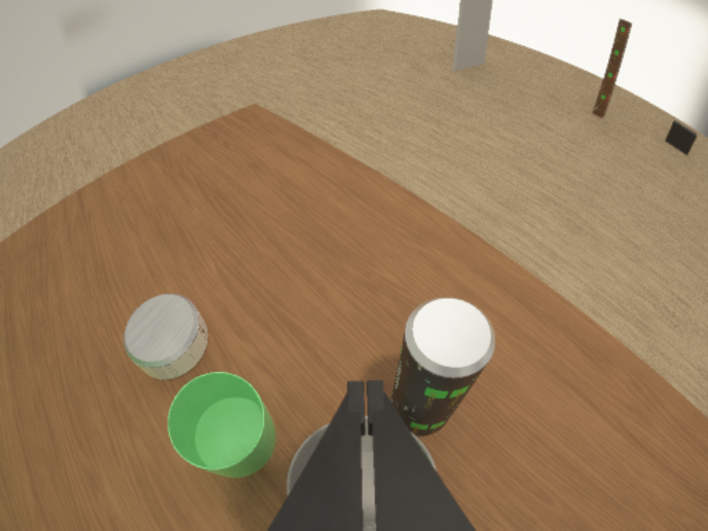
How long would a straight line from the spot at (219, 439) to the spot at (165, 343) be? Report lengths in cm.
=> 10 cm
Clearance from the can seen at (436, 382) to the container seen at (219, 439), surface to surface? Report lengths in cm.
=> 10 cm
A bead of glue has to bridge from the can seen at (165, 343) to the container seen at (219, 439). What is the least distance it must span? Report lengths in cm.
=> 4 cm
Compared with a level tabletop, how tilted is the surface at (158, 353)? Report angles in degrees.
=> 1°
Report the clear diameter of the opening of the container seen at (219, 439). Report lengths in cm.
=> 8 cm
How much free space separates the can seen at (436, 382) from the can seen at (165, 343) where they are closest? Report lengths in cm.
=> 18 cm
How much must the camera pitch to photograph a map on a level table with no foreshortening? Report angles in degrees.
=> 41°
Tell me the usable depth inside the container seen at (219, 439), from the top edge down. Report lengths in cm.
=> 5 cm
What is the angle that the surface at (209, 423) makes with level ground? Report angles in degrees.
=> 0°
